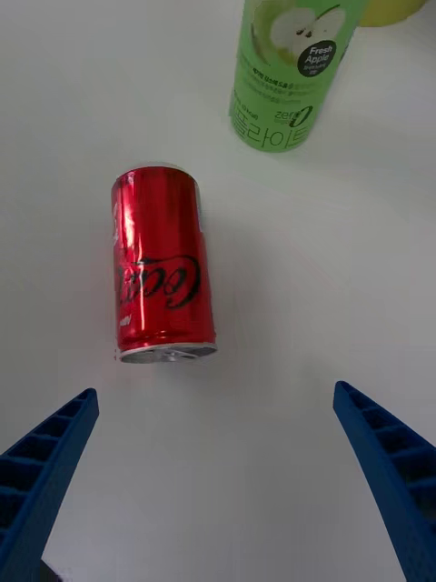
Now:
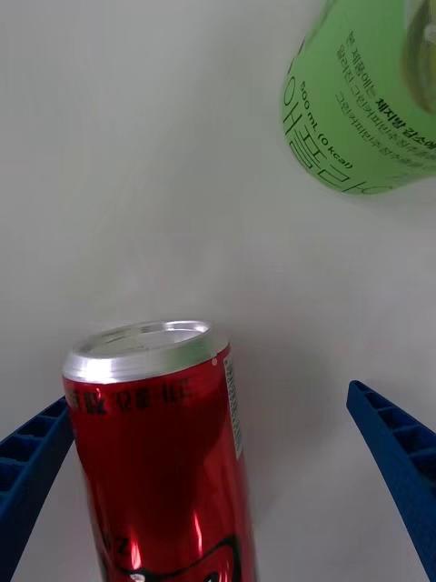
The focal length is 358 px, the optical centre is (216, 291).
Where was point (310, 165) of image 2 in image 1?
[243, 132]
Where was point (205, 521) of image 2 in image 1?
[180, 240]
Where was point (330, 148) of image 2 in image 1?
[247, 110]
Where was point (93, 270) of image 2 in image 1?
hidden
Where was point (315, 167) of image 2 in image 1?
[245, 131]
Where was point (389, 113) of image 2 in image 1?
[257, 71]
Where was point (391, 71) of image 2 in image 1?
[252, 52]
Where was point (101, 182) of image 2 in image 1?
[136, 141]
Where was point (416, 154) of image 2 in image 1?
[274, 90]
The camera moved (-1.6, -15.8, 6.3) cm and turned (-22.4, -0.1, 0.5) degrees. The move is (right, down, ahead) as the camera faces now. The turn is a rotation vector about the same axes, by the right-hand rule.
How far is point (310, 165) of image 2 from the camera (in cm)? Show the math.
Match in image 1: (243, 132)
Lens distortion: small
With the camera's turn undone = (243, 132) rotated by (22.4, 0.1, -0.5) degrees = (250, -85)
Disparity in y = -85 − 165 = -250 px
Pixels from centre = -85 − 291 = -376 px
Depth = (focal length × move down − pixels from centre × move ahead) ÷ disparity = (358 × (-15.8) − (-376) × 6.3) ÷ (-250) = (-5656.4 − (-2368.8)) ÷ (-250) = -3287.6 ÷ (-250) = 13.2 cm
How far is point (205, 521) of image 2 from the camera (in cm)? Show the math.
Match in image 1: (180, 240)
Lens distortion: small
With the camera's turn undone = (180, 240) rotated by (22.4, 0.1, -0.5) degrees = (174, 80)
Disparity in y = 80 − 521 = -441 px
Pixels from centre = 80 − 291 = -211 px
Depth = (focal length × move down − pixels from centre × move ahead) ÷ disparity = (358 × (-15.8) − (-211) × 6.3) ÷ (-441) = (-5656.4 − (-1329.3)) ÷ (-441) = -4327.1 ÷ (-441) = 9.8 cm
